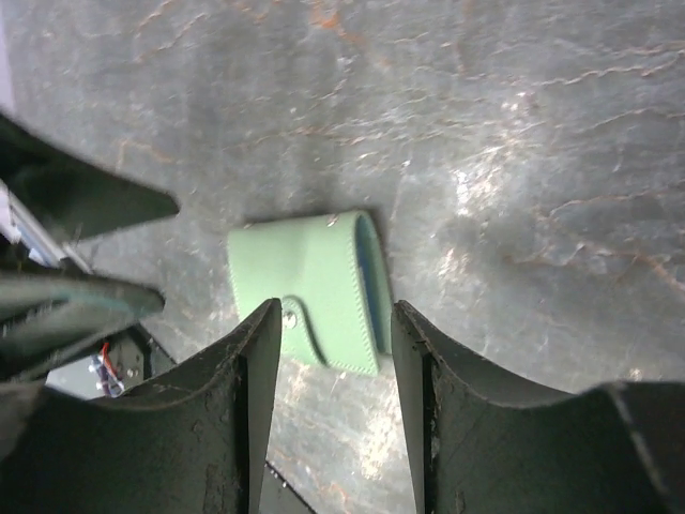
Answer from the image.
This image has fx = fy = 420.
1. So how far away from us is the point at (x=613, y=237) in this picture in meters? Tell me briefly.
Maybe 0.140 metres.
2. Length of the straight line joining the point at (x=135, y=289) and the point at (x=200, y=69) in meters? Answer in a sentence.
My estimate is 0.154 metres.
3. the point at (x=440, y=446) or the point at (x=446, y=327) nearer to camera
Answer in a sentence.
The point at (x=440, y=446) is nearer the lens.
